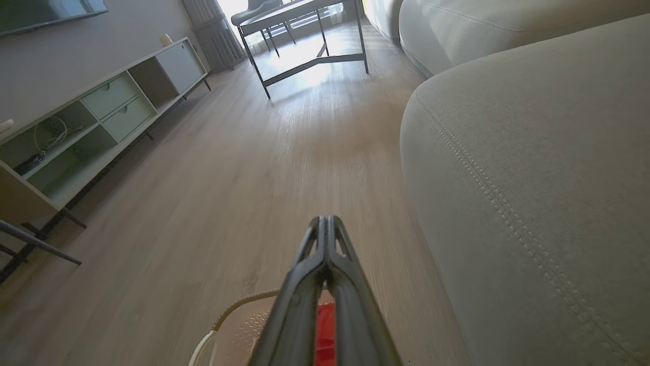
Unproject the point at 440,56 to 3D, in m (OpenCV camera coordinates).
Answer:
(0.394, -0.420, 0.839)

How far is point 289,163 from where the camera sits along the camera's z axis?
3.377ft

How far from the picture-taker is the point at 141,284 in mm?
786

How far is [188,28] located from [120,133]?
2.167 metres

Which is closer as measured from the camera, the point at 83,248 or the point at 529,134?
the point at 529,134

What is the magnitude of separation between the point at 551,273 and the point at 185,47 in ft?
8.976

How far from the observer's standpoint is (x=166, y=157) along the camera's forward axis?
5.021 feet

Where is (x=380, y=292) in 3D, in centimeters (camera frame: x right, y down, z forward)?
(11.9, 23.5, 52.8)

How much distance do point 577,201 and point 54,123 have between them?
6.669ft

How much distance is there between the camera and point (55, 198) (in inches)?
44.99

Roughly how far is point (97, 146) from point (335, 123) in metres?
1.428

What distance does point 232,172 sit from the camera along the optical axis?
113.3cm

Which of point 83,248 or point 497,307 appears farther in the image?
point 83,248

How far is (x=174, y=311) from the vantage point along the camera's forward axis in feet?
2.182

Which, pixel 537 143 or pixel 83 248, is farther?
pixel 83 248

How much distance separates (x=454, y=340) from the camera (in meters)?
0.426

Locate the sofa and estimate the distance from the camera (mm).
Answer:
[532, 152], 239 mm

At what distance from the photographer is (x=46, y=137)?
49.87 inches
